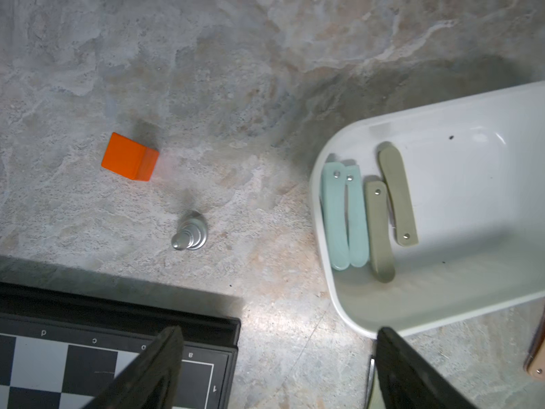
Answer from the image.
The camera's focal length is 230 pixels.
**Is the chessboard seen at (24,354) to the gripper's left or to its right?**
Left

**How far should the fingers shift up or down, in the wrist frame, to be in line with the chessboard seen at (24,354)?**
Down by 3.6 inches

**how far is the storage box seen at (484,212) away from the gripper tips**
About 11.0 inches

**If we only count the gripper's forward direction, how far is the chessboard seen at (24,354) from the fingertips?**
About 2.0 inches

